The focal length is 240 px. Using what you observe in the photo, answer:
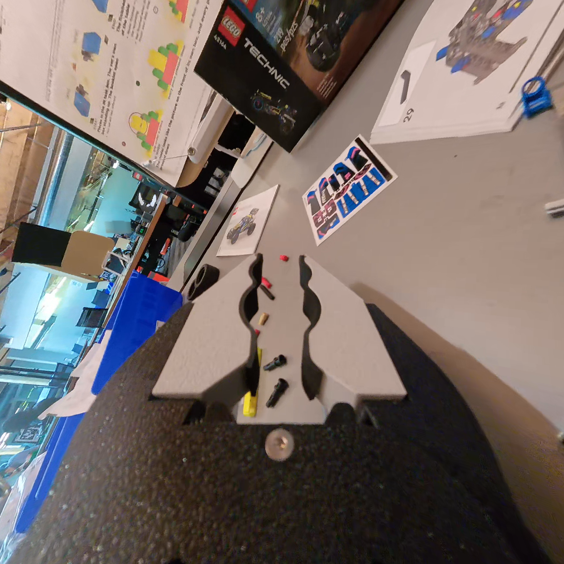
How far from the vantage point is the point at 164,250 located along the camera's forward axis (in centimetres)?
396.1

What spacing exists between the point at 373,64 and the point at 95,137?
1.354 ft

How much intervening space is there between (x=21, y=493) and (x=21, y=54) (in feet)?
2.59

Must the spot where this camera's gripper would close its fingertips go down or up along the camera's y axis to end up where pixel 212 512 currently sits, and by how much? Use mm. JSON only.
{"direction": "down", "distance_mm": 55}

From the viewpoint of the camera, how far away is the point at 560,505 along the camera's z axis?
0.236 feet

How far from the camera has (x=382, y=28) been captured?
0.838 ft

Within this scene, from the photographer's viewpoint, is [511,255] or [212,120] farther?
[212,120]

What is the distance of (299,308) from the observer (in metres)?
0.20

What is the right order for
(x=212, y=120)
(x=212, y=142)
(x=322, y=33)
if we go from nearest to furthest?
(x=322, y=33) → (x=212, y=120) → (x=212, y=142)

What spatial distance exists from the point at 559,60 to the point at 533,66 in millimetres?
11

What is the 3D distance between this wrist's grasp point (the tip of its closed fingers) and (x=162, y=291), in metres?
0.40

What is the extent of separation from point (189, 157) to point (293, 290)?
11.23 inches

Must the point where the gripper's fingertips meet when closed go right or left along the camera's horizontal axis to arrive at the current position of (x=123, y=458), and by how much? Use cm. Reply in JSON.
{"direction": "left", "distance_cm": 3.4}

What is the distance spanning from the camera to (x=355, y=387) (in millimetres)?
65

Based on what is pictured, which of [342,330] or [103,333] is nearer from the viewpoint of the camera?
[342,330]

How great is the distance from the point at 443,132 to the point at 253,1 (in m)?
0.23

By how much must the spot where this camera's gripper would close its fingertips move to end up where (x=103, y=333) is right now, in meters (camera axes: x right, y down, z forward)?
(-0.384, 0.126, 0.356)

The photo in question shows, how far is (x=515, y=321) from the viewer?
9.4 centimetres

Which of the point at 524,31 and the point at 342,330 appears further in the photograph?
the point at 524,31

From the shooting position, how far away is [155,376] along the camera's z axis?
68mm

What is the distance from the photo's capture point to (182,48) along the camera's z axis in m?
0.32

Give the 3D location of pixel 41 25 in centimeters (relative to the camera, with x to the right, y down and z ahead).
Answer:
(-33.6, -35.9, 33.1)

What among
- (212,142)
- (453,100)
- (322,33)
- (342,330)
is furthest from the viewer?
(212,142)

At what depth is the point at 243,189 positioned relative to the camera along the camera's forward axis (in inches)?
17.81

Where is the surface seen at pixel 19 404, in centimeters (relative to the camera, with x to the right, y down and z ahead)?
(-492.5, 230.4, 444.5)

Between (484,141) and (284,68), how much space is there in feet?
0.77

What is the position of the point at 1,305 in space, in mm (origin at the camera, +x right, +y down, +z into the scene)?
(-5526, 460, 4658)
